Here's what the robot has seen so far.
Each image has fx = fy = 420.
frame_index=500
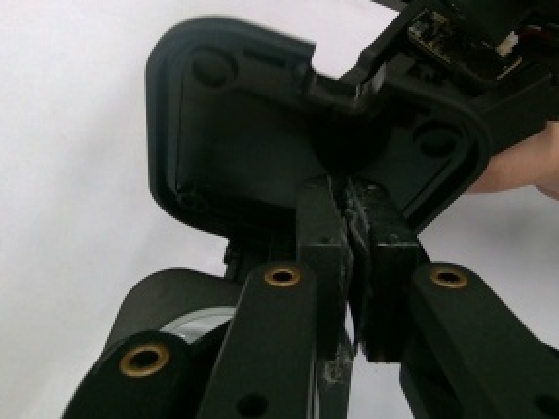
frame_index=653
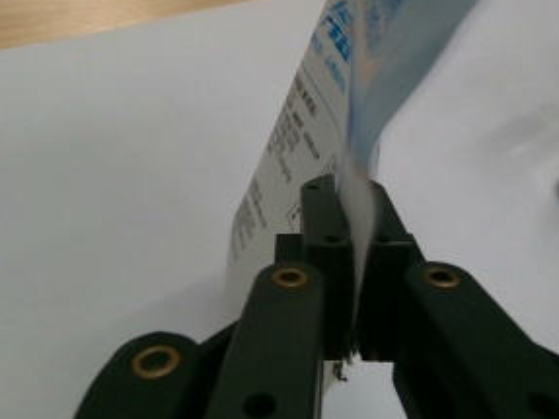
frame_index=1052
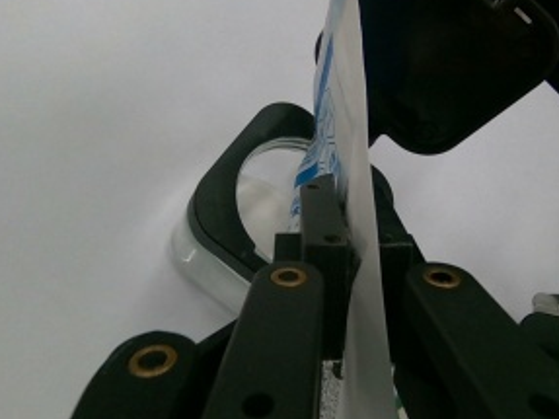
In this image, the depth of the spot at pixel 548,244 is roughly 33.9 centimetres.
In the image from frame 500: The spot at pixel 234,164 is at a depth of 12.2 centimetres.
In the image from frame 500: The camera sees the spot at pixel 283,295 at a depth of 6.9 centimetres.
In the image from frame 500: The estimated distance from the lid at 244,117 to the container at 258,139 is 1.0 centimetres.
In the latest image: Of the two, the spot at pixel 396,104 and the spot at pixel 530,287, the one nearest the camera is the spot at pixel 396,104.
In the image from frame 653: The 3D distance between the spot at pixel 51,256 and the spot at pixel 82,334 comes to 3.9 centimetres.
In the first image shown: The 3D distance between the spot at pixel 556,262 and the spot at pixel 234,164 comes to 25.7 centimetres.
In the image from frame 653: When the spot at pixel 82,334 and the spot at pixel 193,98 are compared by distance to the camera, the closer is the spot at pixel 82,334.
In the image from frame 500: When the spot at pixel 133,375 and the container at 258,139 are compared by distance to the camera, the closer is the spot at pixel 133,375.
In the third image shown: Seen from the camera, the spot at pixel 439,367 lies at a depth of 6.2 centimetres.
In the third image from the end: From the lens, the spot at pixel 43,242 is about 21.2 centimetres away.
